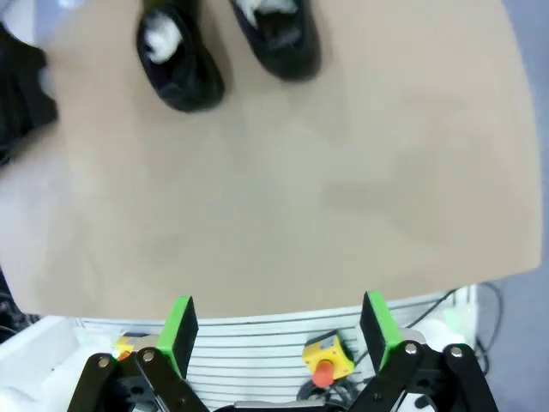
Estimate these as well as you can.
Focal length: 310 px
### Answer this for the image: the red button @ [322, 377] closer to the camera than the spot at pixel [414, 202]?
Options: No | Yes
No

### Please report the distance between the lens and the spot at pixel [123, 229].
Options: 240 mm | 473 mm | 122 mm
473 mm

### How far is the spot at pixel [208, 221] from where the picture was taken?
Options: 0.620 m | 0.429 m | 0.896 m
0.429 m

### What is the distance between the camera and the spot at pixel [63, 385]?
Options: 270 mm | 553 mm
553 mm

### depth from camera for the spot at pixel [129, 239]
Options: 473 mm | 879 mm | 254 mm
473 mm

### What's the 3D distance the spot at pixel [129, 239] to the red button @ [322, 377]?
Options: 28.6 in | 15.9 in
15.9 in

